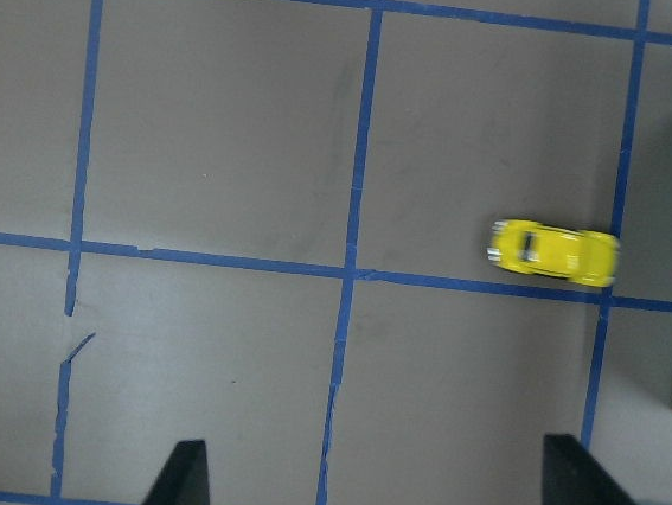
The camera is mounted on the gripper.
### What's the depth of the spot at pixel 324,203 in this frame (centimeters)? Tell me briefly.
Seen from the camera, the spot at pixel 324,203 lies at a depth of 49.7 cm.

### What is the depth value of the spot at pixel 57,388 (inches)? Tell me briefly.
Along the camera's viewing axis, the spot at pixel 57,388 is 19.7 in out.

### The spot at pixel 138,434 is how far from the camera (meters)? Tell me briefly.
The spot at pixel 138,434 appears at a camera distance of 0.506 m.

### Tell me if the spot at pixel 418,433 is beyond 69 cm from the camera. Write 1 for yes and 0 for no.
0

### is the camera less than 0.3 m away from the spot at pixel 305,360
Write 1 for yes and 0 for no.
0

